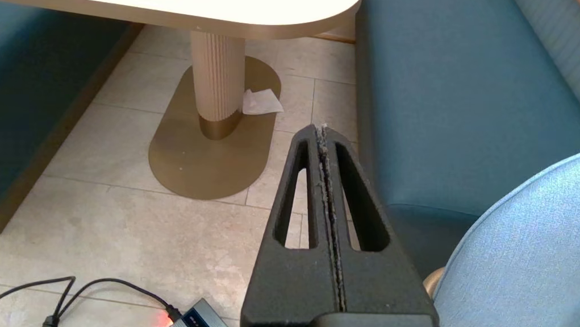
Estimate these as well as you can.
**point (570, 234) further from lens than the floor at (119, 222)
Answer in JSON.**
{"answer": false}

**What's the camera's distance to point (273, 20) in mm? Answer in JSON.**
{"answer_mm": 435}

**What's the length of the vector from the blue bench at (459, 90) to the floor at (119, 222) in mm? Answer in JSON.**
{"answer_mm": 932}

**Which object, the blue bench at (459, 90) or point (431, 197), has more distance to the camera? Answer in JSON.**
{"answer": "blue bench at (459, 90)"}

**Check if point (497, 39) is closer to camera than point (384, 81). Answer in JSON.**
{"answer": false}

